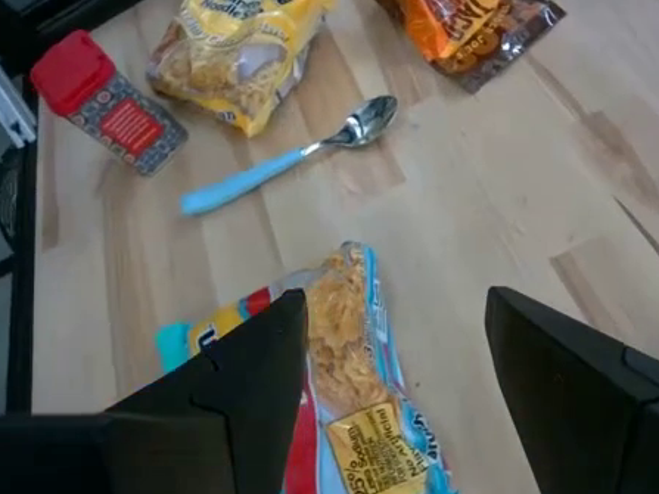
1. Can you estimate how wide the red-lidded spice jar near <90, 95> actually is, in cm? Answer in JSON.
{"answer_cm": 4.1}
